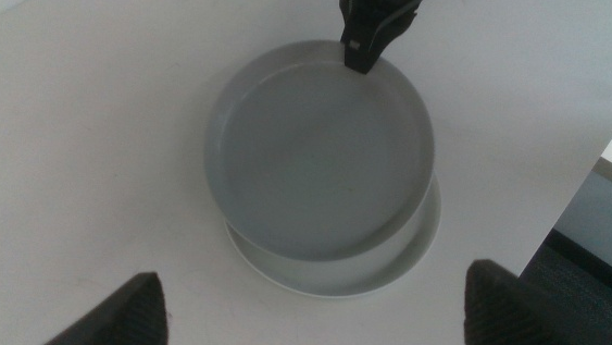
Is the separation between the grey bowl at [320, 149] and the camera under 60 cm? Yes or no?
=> yes
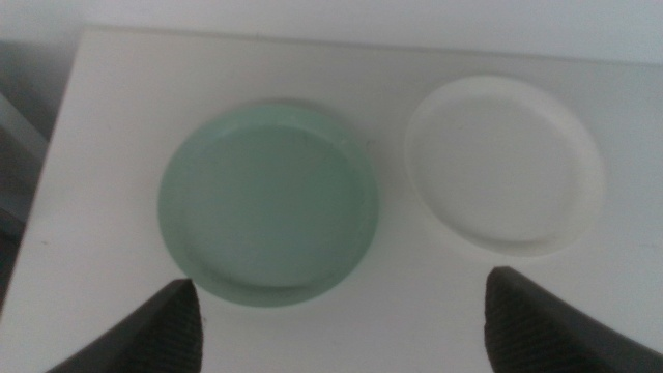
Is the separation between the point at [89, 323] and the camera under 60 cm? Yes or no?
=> yes
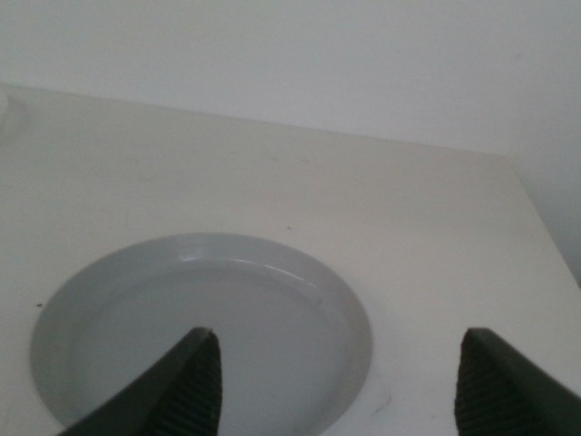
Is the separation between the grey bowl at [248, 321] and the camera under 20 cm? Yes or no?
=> no
